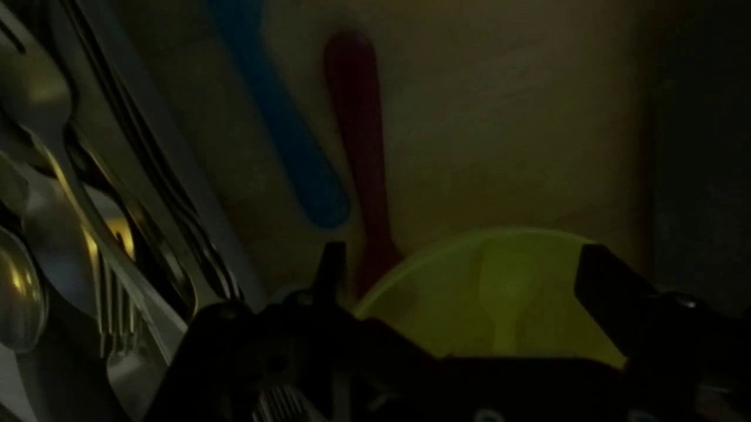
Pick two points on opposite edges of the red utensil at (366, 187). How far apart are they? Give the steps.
Physical size ≈ 12.4 cm
Edges: (346, 32), (379, 278)
Size in pixels = √((379 - 346)² + (278 - 32)²) = 248 px
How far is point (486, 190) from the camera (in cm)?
22.1
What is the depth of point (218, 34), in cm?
17.7
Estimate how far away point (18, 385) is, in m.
0.213
